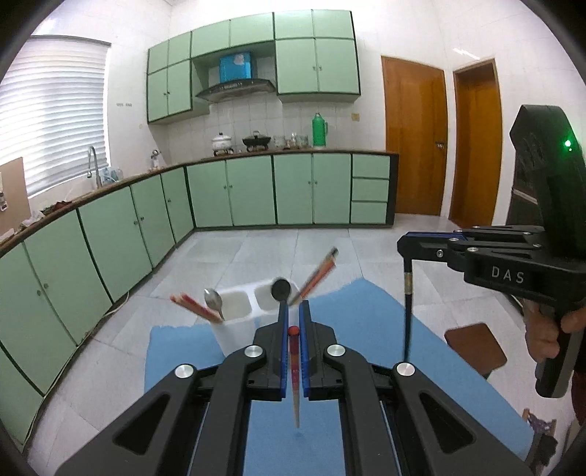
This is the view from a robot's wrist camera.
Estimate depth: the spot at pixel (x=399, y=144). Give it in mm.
Roughly 2229 mm
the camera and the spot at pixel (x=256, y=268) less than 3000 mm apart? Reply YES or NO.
YES
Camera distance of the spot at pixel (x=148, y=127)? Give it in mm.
Roughly 1944 mm
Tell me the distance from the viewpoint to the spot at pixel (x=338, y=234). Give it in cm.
Roughly 208.5 cm
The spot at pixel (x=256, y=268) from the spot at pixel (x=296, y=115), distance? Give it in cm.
Roughly 175.8 cm
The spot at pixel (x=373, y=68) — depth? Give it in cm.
Roughly 182.4 cm
